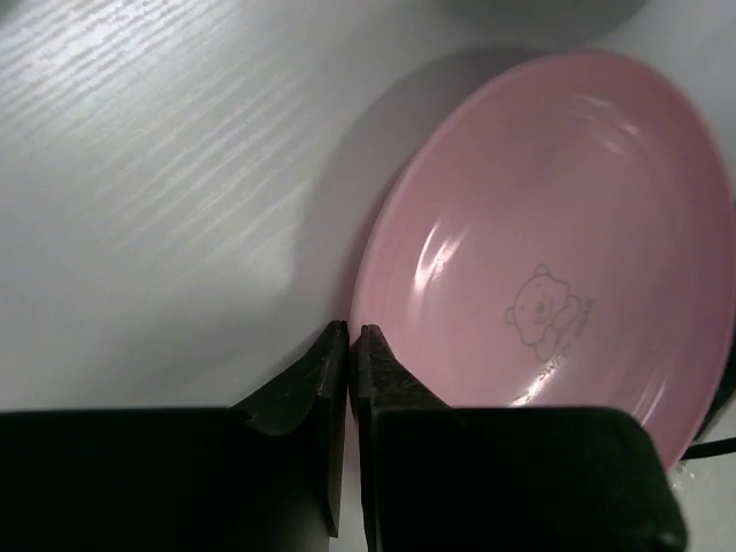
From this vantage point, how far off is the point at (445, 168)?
0.157 meters.
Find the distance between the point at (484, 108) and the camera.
0.157 meters.
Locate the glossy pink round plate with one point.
(542, 253)
